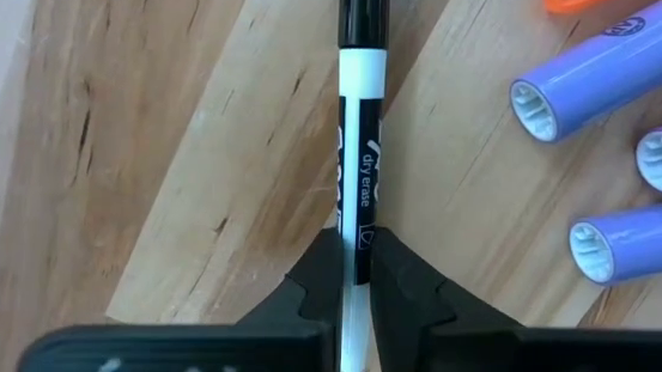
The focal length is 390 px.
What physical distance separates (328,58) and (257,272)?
0.184ft

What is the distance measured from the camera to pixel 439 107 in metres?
0.091

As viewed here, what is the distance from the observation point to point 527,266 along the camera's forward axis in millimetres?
104

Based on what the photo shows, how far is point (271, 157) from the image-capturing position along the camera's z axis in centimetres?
9.2

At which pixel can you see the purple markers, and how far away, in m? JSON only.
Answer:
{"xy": [609, 59], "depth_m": 0.082}

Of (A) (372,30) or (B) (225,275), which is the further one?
(B) (225,275)

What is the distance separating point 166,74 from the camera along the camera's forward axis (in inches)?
3.38

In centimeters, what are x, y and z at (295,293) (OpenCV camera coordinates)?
(-0.6, 1.9, 6.8)

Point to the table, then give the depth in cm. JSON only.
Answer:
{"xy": [120, 142], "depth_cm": 8.9}

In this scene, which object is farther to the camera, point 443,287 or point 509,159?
point 509,159

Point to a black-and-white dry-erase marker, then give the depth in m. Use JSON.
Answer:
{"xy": [358, 203], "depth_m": 0.089}

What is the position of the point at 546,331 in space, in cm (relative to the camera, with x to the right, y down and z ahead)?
(2.0, 1.4, 3.7)

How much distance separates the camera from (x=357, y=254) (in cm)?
9.2

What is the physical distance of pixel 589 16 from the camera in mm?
87

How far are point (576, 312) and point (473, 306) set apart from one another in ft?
0.213

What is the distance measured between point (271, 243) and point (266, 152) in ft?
0.077

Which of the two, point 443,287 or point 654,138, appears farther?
point 654,138

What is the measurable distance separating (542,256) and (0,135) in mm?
137

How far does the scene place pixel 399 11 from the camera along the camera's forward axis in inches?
3.35

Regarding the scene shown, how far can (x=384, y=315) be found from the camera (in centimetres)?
8.1
